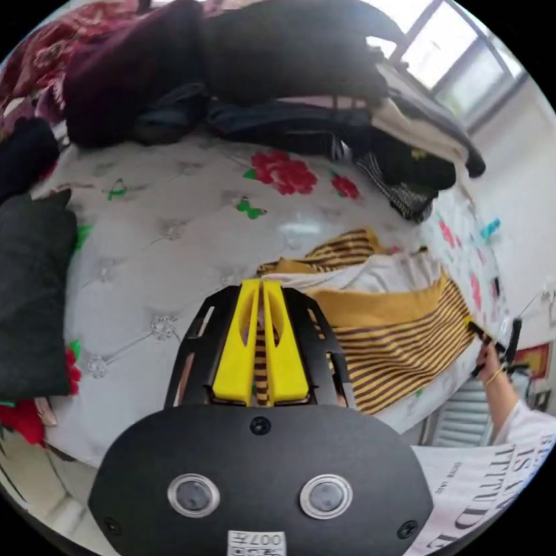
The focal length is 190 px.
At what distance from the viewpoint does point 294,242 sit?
1.054 feet

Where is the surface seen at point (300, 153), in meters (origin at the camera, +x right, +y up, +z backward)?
(0.060, 0.311, -0.408)

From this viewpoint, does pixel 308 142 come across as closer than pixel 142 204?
No

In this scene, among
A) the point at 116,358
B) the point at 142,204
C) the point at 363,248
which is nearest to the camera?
the point at 116,358

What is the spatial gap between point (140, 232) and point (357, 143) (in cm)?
52.2

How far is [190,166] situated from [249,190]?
0.13m

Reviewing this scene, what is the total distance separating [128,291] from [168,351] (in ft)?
0.34

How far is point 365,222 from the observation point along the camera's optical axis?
0.40 m

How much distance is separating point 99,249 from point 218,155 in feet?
0.96

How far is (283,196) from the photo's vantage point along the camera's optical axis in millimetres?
346

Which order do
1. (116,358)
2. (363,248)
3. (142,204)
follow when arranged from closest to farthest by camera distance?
(116,358)
(142,204)
(363,248)

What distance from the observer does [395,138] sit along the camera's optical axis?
326 millimetres

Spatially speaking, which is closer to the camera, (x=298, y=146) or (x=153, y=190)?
(x=153, y=190)

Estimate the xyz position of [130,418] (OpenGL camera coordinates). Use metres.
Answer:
(-0.194, -0.189, -0.154)

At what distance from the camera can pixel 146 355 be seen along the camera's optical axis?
195 millimetres

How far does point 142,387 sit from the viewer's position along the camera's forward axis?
17.8cm

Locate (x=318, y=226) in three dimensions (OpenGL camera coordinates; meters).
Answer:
(0.079, 0.099, -0.350)

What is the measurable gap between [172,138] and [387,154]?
0.52 metres

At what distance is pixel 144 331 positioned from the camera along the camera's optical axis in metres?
0.20

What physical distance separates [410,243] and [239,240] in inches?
18.20

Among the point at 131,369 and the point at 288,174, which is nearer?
the point at 131,369

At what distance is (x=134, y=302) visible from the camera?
210 millimetres

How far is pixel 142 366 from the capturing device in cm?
18.8
